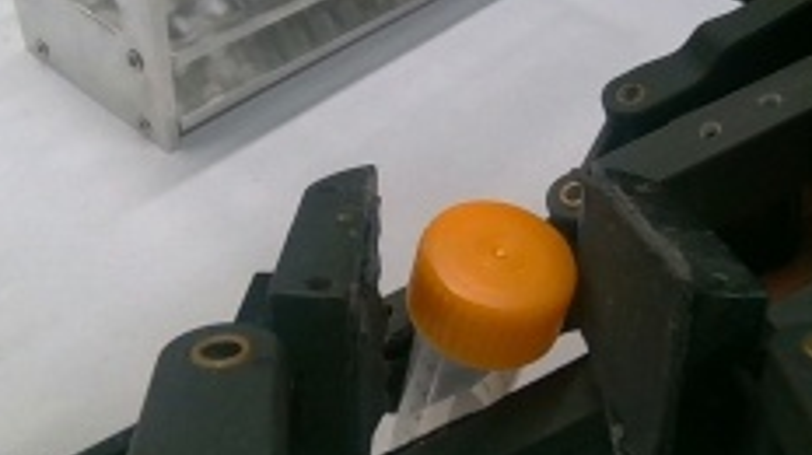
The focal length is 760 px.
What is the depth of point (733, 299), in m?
0.070
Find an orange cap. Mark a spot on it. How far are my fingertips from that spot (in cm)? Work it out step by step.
Where the fingertips would meet: pixel (469, 234), depth ~ 11.2 cm
Orange cap: pixel (491, 281), depth ~ 9.3 cm
Forward = object depth - fingertip depth = 9.3 - 11.2 = -1.9 cm
Right of the fingertips ~ 0.1 cm
Down from the fingertips ~ 0.5 cm
Straight-line distance = sqrt(forward**2 + right**2 + down**2) = sqrt((-1.9)**2 + 0.1**2 + 0.5**2) = 2.0 cm
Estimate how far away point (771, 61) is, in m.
0.132
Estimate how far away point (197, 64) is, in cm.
29.0
